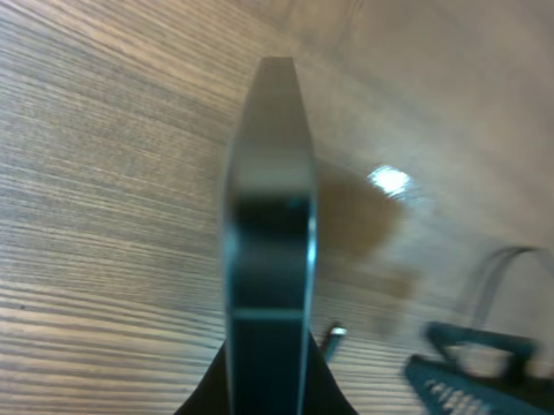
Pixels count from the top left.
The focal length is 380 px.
Which object lies further away from the lens, the spot at pixel (x=494, y=69) or the spot at pixel (x=200, y=98)?
=> the spot at pixel (x=494, y=69)
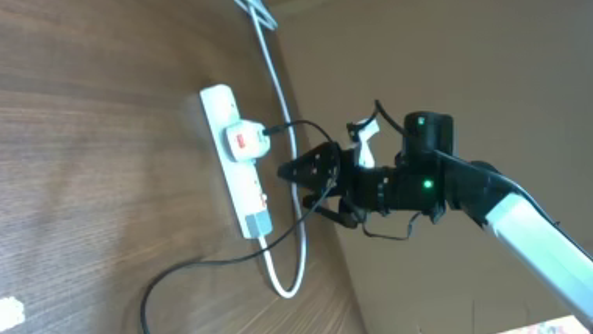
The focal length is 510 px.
Which object lies further away from the lens, the spot at pixel (x=367, y=94) or the spot at pixel (x=291, y=192)?
=> the spot at pixel (x=367, y=94)
